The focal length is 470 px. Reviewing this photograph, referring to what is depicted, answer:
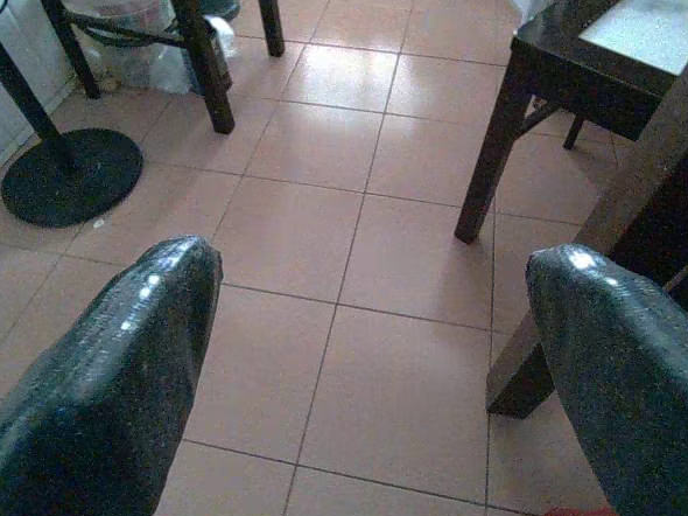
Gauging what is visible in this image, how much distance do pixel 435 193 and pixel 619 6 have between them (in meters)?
0.49

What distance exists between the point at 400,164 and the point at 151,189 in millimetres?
559

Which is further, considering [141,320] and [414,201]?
[414,201]

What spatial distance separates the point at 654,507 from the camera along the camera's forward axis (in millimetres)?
65

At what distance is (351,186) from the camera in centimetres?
104.4

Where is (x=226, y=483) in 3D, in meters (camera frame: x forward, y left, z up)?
(0.723, 0.175, -0.338)

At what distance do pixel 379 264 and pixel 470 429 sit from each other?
0.34m

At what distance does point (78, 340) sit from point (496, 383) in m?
0.74

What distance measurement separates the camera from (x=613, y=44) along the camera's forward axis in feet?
1.83

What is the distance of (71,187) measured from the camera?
3.379 feet

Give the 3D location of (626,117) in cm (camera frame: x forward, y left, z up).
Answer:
(54.7, -33.3, 16.6)

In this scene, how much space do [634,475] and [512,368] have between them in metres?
0.63

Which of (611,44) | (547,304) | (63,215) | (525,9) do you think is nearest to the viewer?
(547,304)

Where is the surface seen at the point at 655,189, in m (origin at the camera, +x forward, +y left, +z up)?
(0.314, -0.211, 0.046)

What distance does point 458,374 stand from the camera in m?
0.80

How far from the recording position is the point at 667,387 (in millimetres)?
60

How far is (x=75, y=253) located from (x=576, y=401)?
41.22 inches

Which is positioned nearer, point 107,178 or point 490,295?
point 490,295

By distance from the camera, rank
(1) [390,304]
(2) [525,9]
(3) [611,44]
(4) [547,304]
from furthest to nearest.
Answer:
(2) [525,9] > (1) [390,304] > (3) [611,44] > (4) [547,304]

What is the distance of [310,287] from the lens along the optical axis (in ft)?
2.96

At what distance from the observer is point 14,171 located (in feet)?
3.49

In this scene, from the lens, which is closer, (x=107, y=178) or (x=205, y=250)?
(x=205, y=250)

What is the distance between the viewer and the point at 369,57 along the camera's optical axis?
1337mm
